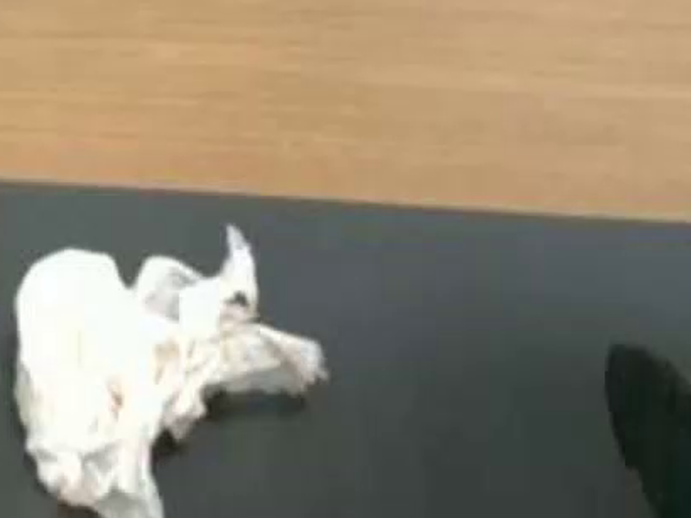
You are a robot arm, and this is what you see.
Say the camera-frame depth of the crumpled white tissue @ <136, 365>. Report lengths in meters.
0.210 meters
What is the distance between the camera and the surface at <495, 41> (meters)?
0.442 meters
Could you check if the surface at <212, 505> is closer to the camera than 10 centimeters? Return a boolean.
false
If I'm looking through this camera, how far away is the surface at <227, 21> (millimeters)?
428 millimeters
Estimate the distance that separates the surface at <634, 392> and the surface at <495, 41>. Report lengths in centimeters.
32.8 centimeters
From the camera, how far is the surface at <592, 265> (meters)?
0.317 meters
